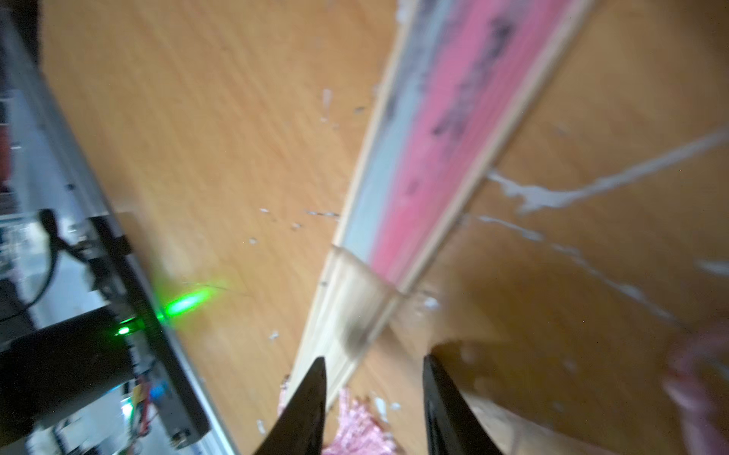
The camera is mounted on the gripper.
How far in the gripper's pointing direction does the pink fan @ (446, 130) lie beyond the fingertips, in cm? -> about 1.9 centimeters
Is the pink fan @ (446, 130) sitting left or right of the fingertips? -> right
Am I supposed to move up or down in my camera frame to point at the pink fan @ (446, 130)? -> up
